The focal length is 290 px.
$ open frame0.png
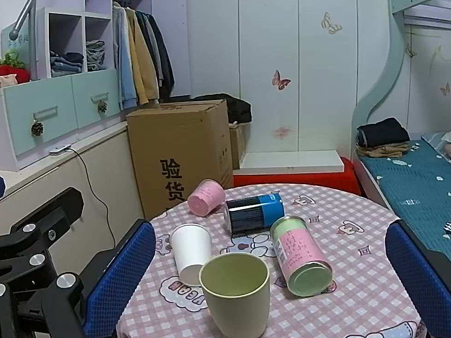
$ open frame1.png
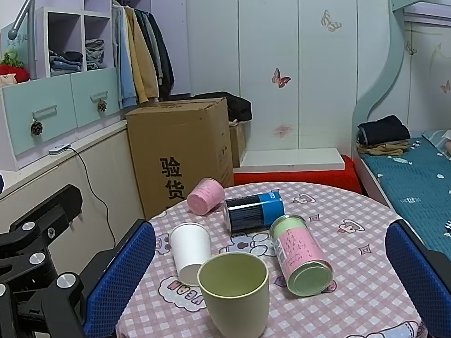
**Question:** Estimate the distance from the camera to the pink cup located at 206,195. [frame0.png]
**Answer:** about 61 centimetres

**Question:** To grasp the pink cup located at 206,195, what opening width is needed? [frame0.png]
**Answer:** about 9 centimetres

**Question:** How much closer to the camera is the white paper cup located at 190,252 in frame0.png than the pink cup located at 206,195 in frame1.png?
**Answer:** 20 centimetres

